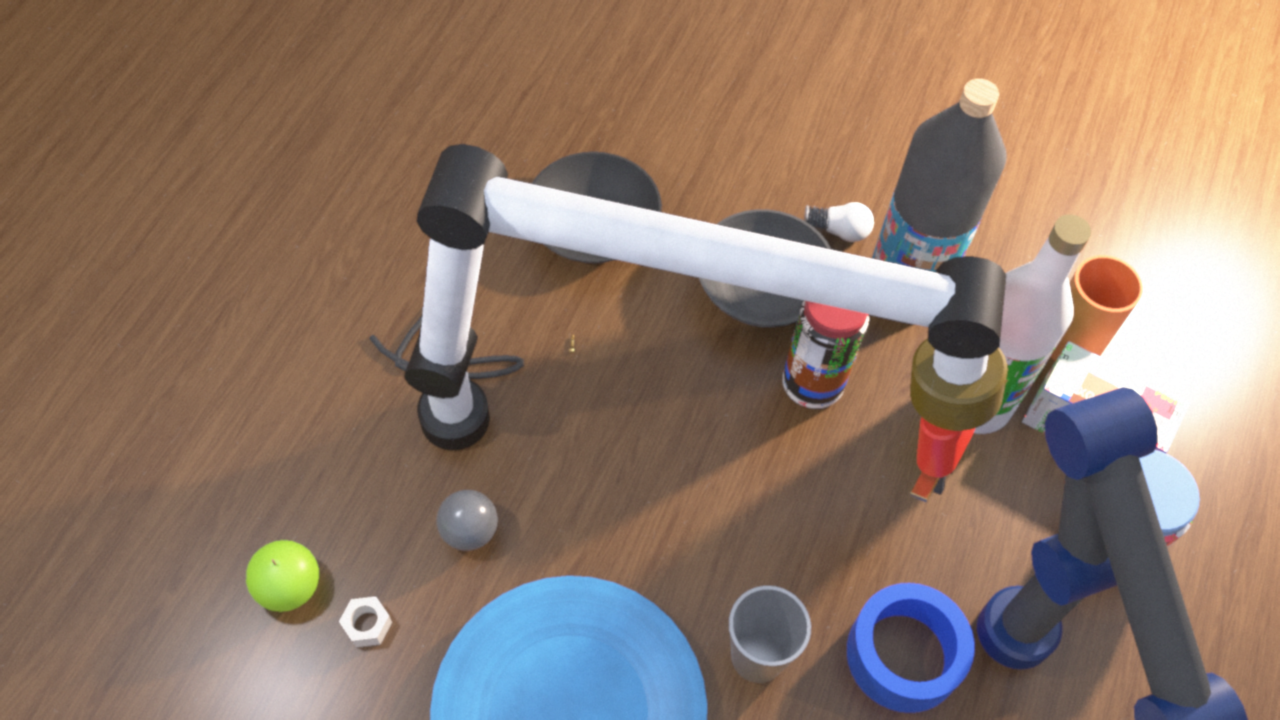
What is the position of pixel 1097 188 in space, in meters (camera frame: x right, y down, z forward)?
(0.524, -0.196, 1.420)

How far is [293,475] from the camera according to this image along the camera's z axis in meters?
1.214

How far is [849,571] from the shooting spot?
1.182 meters

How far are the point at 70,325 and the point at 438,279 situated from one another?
53.3cm

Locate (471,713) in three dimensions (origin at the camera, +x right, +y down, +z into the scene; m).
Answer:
(-0.149, 0.313, 1.096)

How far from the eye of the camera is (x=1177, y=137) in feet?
4.792

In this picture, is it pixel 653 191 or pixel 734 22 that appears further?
pixel 734 22

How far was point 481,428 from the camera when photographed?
1221 millimetres

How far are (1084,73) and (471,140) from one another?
74.5cm

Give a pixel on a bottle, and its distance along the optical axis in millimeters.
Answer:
(944, 183), 1122 millimeters

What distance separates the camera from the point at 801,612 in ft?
3.506

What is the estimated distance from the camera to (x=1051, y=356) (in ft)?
4.278

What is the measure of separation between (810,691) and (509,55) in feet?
2.706

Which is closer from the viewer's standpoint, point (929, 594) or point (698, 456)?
point (929, 594)

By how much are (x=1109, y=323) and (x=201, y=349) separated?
0.919 meters

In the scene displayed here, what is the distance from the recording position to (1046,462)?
1245 mm

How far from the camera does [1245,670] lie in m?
1.145

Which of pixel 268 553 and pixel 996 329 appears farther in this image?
pixel 268 553
